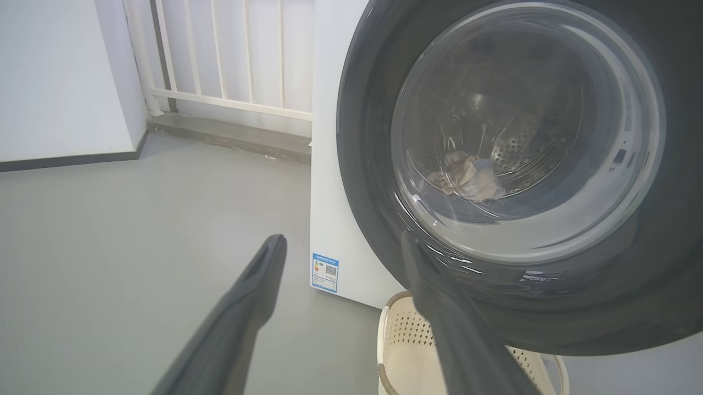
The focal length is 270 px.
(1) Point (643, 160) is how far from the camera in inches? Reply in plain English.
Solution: From the lens, point (643, 160) is about 14.4 inches away.
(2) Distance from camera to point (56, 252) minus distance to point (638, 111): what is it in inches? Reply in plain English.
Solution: The camera's distance to point (56, 252) is greater than its distance to point (638, 111) by 16.0 inches.
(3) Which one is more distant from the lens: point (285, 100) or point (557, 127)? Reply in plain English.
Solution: Measured from the camera, the farther of point (285, 100) and point (557, 127) is point (285, 100).
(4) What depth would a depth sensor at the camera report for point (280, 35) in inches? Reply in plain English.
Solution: The distance between the lens and point (280, 35) is 49.4 inches.
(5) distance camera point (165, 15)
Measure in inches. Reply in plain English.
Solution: The camera depth at point (165, 15) is 52.9 inches.
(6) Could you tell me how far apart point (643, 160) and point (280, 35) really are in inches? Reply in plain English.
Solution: As the crow flies, point (643, 160) to point (280, 35) is 54.8 inches.
